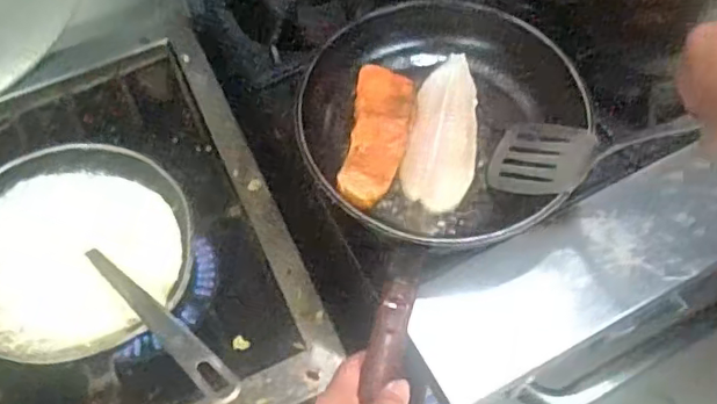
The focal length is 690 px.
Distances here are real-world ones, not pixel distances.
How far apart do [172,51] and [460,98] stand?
0.441 m

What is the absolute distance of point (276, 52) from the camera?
0.840 meters

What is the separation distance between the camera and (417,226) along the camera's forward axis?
691 mm

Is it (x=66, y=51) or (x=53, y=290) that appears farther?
(x=66, y=51)

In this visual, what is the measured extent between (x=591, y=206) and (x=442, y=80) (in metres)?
0.213

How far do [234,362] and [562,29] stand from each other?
21.49 inches

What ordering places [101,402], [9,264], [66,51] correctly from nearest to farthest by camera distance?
1. [101,402]
2. [9,264]
3. [66,51]

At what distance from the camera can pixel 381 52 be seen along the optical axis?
77.8cm

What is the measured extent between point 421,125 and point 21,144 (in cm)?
55.5

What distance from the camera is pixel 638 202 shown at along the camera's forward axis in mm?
682

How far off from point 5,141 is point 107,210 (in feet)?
0.652

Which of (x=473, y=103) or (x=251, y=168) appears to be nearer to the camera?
(x=473, y=103)

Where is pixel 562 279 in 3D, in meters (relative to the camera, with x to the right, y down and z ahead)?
(0.206, 0.078, 0.695)

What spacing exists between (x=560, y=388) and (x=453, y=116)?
0.394 metres

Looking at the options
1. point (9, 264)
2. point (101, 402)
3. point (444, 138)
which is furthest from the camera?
point (9, 264)

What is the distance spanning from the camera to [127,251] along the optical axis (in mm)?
844

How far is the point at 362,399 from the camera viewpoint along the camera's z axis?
521 millimetres

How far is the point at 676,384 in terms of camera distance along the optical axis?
1478 mm

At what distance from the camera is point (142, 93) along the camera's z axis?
95.1cm

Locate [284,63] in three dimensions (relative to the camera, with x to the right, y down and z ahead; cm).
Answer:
(-9.0, -17.0, 84.2)

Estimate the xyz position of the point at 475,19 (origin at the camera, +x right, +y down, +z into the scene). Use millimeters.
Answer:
(134, -211, 791)

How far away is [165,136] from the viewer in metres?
0.924

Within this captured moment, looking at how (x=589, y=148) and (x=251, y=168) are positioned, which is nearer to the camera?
(x=589, y=148)
